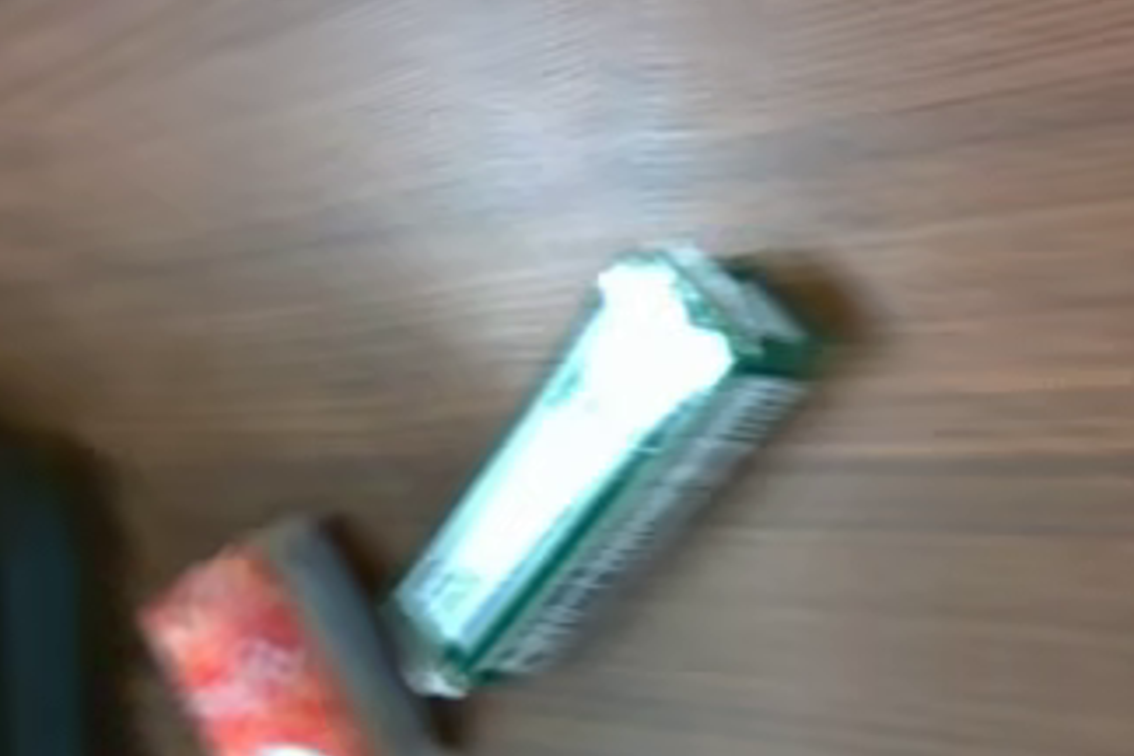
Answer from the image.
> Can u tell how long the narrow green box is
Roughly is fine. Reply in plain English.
It comes to about 105 mm.
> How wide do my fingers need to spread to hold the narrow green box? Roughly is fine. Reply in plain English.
I'd put it at 39 mm.
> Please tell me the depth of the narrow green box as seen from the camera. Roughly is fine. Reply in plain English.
The camera is 196 mm from the narrow green box.
